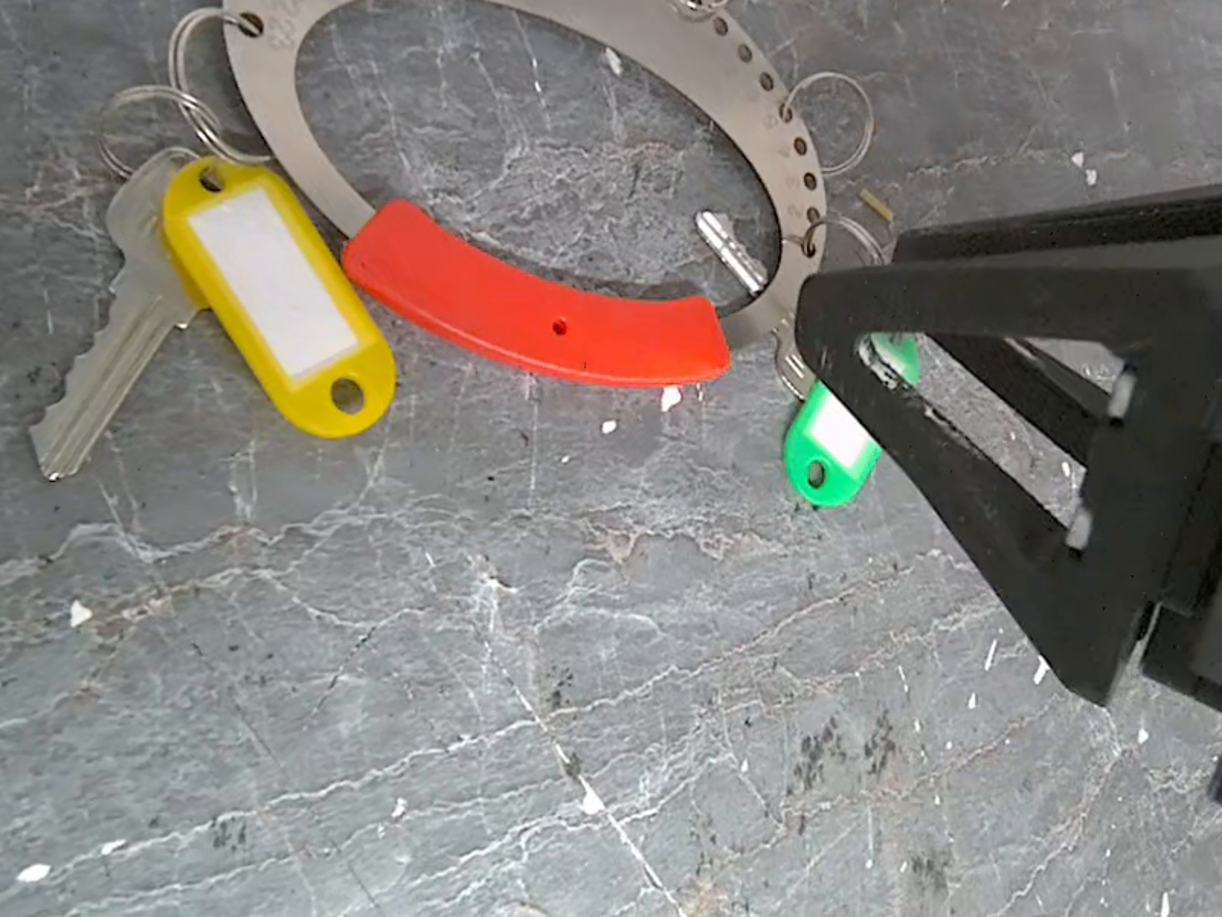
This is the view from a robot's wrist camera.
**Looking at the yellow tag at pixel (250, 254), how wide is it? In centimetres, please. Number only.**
2.1

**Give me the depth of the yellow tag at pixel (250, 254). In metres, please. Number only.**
0.170

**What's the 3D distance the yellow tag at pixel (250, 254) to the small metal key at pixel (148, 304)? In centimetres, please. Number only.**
1.7

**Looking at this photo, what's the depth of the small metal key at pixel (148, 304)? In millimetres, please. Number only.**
164

